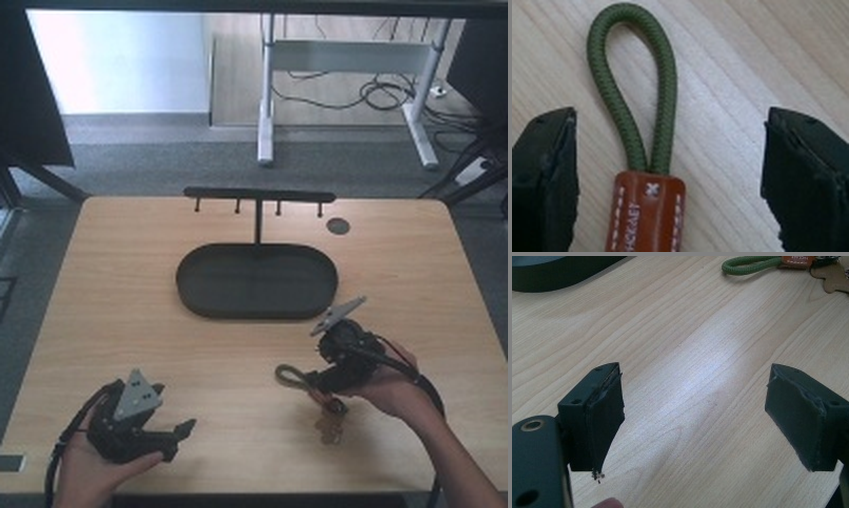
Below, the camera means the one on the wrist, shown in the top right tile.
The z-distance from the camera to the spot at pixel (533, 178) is seventy-two millimetres.
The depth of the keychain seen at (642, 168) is one hundred fifty-eight millimetres.
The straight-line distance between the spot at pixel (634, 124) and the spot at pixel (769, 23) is sixty-seven millimetres.
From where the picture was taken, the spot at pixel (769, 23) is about one hundred seventy-seven millimetres away.
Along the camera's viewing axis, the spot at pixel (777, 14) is one hundred seventy-seven millimetres out.
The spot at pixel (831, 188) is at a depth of seventy-six millimetres.
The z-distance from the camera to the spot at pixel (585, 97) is one hundred sixty-seven millimetres.
